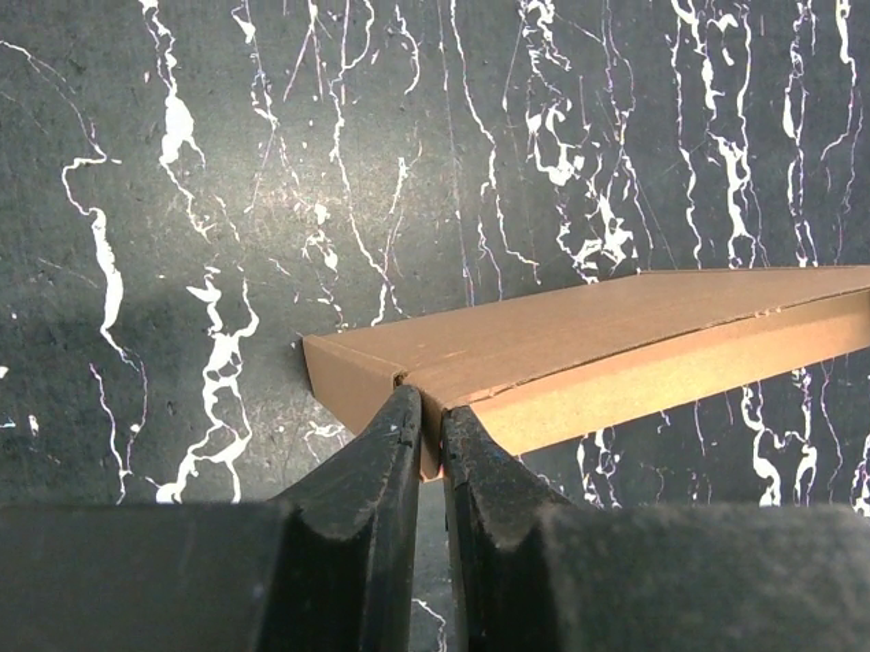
I need to move sideways to line up with the cardboard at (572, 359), and the move is 4.2 centimetres to the right.
Only counting the approach direction, the cardboard is forward of the fingertip plane by 2.5 centimetres.
